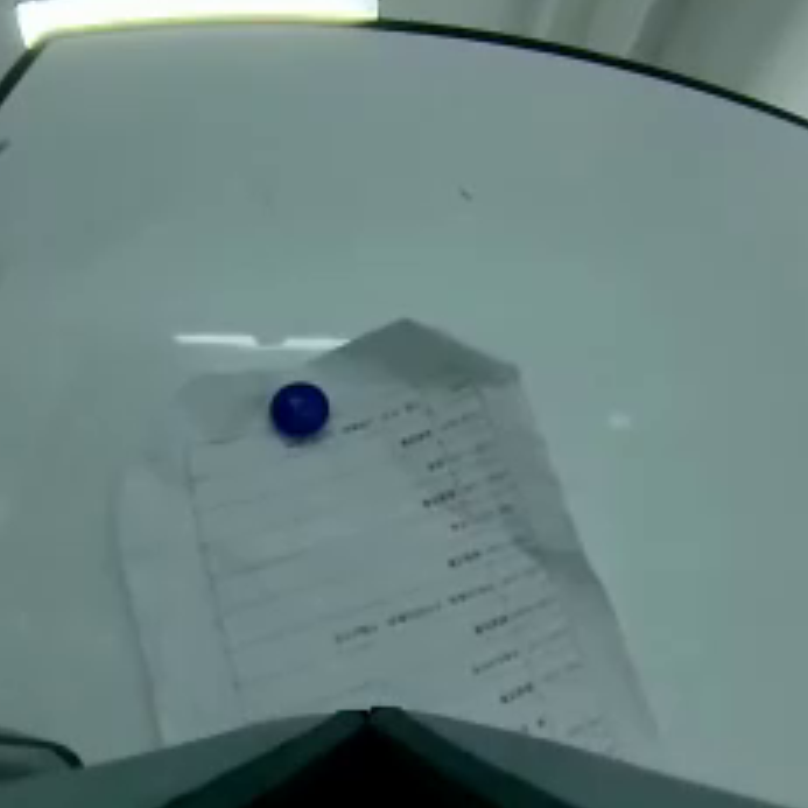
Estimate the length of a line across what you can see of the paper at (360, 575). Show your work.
Actual span ~ 20.8 cm
Edge pixels: (140, 625), (570, 528)
Span in pixels = sqrt((570 - 140)**2 + (625 - 528)**2) = 441 px
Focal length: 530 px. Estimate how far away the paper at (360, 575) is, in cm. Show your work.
Depth = focal length * actual span / span in pixels = 530 * 20.8 / 441 = 25.0 cm
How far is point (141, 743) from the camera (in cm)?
20.1
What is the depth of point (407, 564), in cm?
24.0
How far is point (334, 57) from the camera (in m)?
0.42
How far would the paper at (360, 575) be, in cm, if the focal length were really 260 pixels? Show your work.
Depth = focal length * actual span / span in pixels = 260 * 20.8 / 441 = 12.3 cm
